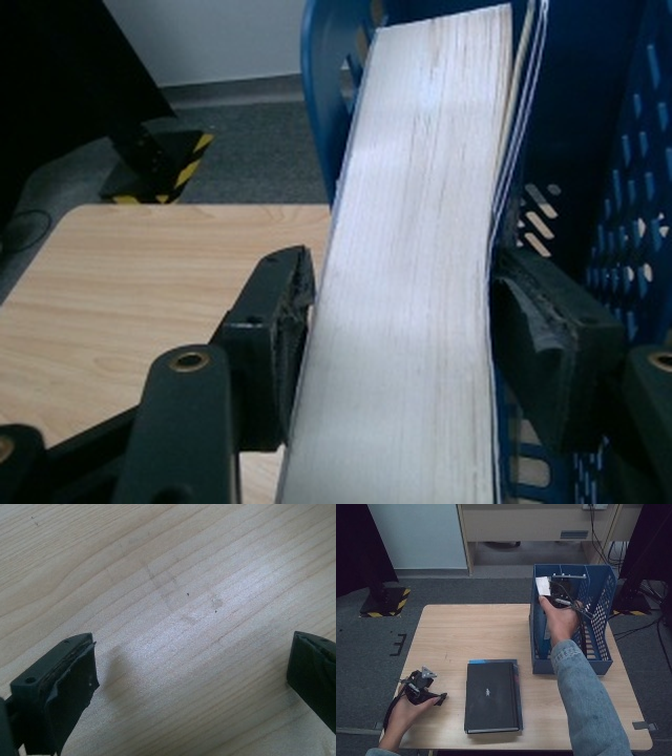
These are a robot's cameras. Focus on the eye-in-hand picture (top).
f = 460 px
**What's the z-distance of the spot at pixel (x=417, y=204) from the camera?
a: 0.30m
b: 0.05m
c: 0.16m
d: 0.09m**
d

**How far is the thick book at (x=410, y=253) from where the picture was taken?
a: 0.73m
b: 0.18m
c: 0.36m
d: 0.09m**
d

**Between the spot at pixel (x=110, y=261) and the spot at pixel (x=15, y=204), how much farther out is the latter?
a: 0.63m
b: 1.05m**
b

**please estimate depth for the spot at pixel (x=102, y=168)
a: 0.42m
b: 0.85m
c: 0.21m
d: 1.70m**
d

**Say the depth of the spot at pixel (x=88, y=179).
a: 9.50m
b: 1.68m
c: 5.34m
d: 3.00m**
b

